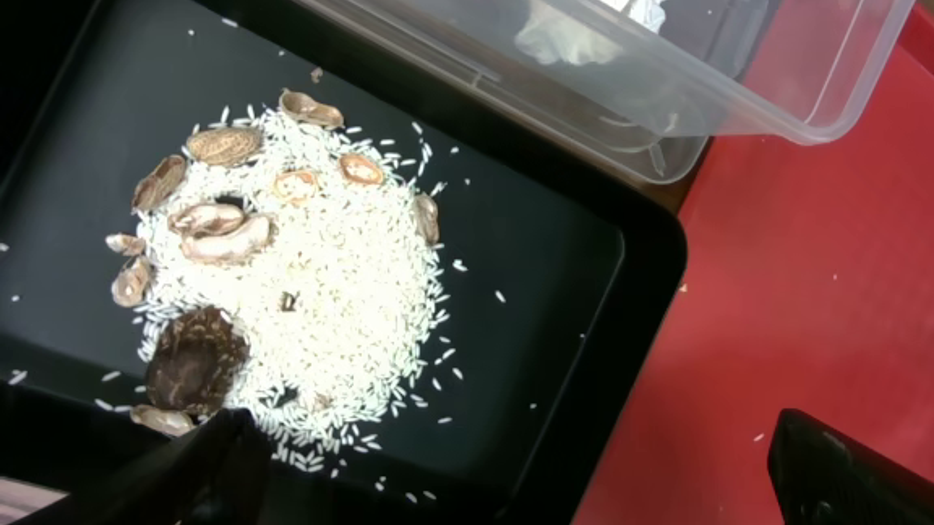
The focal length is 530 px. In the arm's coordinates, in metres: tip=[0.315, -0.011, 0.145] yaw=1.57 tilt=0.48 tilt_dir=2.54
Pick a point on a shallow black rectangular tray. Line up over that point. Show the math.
Shallow black rectangular tray: pixel (114, 80)
Spot straight below the gripper: (422, 302)
Error right in the picture ≈ -0.118 m
Error up in the picture ≈ 0.091 m
Picture right, in the arm's axes = (cos(yaw), sin(yaw)) = (cos(1.57), sin(1.57)) = (0.001, 1.000)
Picture up, in the arm's axes = (-sin(yaw), cos(yaw)) = (-1.000, 0.001)
Move = error right × picture right + error up × picture up = -0.118 × (0.001, 1.000) + 0.091 × (-1.000, 0.001) = (-0.091, -0.118) m
Target = tip + move = (0.315, -0.011) + (-0.091, -0.118) = (0.224, -0.129) m
Distance to move = √((-0.091)² + (-0.118)²) = 0.149 m
Lined up before the move (within 0.02 m)? 0.149 ≥ 0.02, so no
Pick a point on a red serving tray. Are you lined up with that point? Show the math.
Red serving tray: pixel (852, 316)
Spot straight below the gripper: (422, 302)
Error right in the picture ≈ 0.260 m
Error up in the picture ≈ -0.018 m
Picture right, in the arm's axes = (cos(yaw), sin(yaw)) = (cos(1.57), sin(1.57)) = (0.001, 1.000)
Picture up, in the arm's axes = (-sin(yaw), cos(yaw)) = (-1.000, 0.001)
Move = error right × picture right + error up × picture up = 0.260 × (0.001, 1.000) + (-0.018) × (-1.000, 0.001) = (0.018, 0.260) m
Target = tip + move = (0.315, -0.011) + (0.018, 0.260) = (0.333, 0.249) m
Distance to move = √(0.018² + 0.260²) = 0.261 m
Lined up (within 0.02 m)? 0.261 ≥ 0.02, so no
